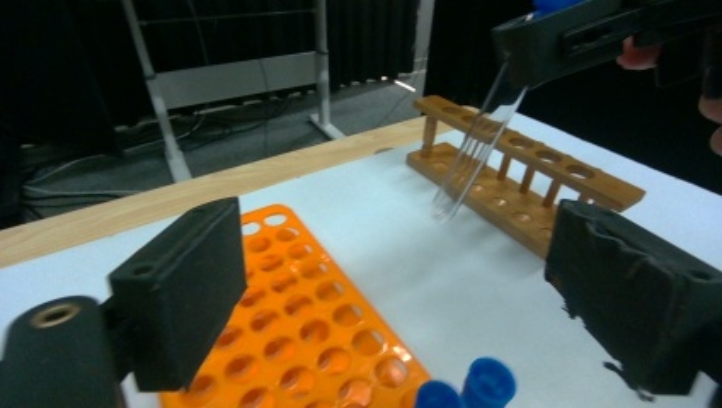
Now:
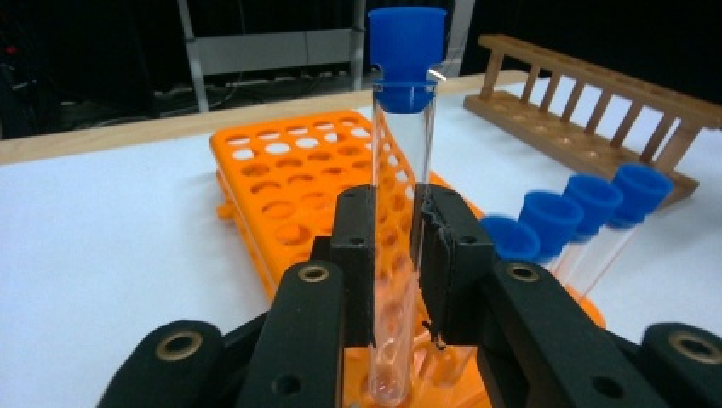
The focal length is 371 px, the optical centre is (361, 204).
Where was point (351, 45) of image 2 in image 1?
[316, 67]
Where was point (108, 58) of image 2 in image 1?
[65, 101]
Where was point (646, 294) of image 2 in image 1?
[565, 386]
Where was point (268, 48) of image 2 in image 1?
[231, 78]
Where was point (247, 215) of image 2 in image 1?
hidden
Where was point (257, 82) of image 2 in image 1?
[226, 108]
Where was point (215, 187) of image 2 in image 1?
hidden
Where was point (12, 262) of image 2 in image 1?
out of view
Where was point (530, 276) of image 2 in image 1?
on the gripper
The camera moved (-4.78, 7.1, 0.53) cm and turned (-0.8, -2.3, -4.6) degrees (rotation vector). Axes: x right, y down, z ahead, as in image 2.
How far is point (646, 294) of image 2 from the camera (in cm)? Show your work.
In image 1: (565, 386)
Lens distortion: small
Without the rotation = (565, 386) rotated by (0.8, 2.3, 4.6) degrees = (568, 400)
Parallax in y = 400 - 294 = 106 px
Pixels from centre = 400 - 204 = 196 px
Depth = (focal length × move down - pixels from centre × move ahead) / parallax = (371 × 7.1 - 196 × 0.53) / 106 = (2634.1 - 103.88) / 106 = 2530.22 / 106 = 23.9 cm
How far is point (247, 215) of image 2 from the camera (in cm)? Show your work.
In image 1: hidden, so can't triangulate
Depth by eye ≈ 20.1 cm
